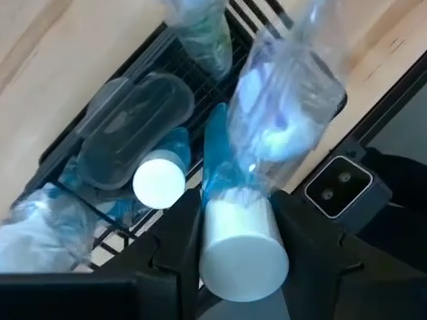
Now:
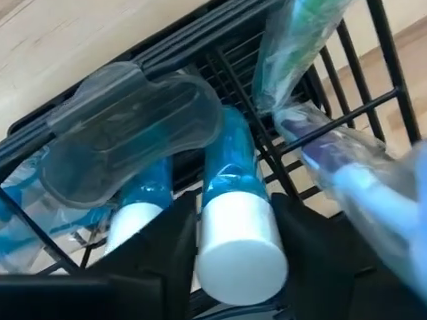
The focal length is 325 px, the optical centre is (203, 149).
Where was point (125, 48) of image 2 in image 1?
[112, 73]
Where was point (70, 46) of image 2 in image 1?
[70, 83]
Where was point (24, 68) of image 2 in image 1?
[39, 110]
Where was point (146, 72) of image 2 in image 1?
[135, 77]
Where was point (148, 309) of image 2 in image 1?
on the gripper
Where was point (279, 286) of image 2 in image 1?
moved
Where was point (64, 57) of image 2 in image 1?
[67, 93]
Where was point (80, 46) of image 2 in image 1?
[77, 81]
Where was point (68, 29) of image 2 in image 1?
[65, 71]
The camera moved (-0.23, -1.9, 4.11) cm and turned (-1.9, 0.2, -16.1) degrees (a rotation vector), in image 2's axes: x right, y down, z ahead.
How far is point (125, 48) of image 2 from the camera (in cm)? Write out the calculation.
Match in image 1: (112, 73)
Lens distortion: small
Corrected for the turn = (112, 73) rotated by (1.9, -0.2, 16.1) degrees = (136, 39)
Shift in x = 136 - 125 = 11 px
Pixels from centre = 136 - 203 = -67 px
Depth = (focal length · move right - pixels from centre · move ahead) / shift = (325 · (-0.23) - (-67) · 4.11) / 11 = (-74.75 - (-275.37)) / 11 = 200.62 / 11 = 18.2 cm
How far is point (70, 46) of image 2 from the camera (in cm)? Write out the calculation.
Match in image 1: (70, 83)
Lens distortion: small
Corrected for the turn = (70, 83) rotated by (1.9, -0.2, 16.1) degrees = (93, 37)
Shift in x = 93 - 70 = 23 px
Pixels from centre = 93 - 203 = -110 px
Depth = (focal length · move right - pixels from centre · move ahead) / shift = (325 · (-0.23) - (-110) · 4.11) / 23 = (-74.75 - (-452.1)) / 23 = 377.35 / 23 = 16.4 cm
